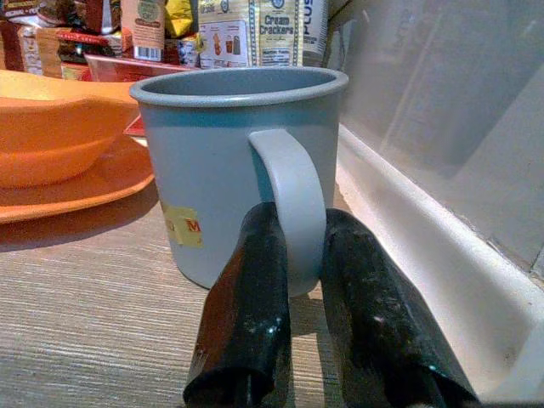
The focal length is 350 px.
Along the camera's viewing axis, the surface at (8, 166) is 17.5 cm out.
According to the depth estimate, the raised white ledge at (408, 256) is 16.9 cm from the camera.
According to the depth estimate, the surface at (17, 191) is 18.7 cm from the camera.
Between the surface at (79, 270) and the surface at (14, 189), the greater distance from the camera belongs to the surface at (14, 189).
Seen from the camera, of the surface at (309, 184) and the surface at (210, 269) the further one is the surface at (210, 269).
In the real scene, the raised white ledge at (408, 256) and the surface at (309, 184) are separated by 10.6 cm, point to point.
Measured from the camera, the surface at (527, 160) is 11.7 cm away.
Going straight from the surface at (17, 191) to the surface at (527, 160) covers 23.7 cm.
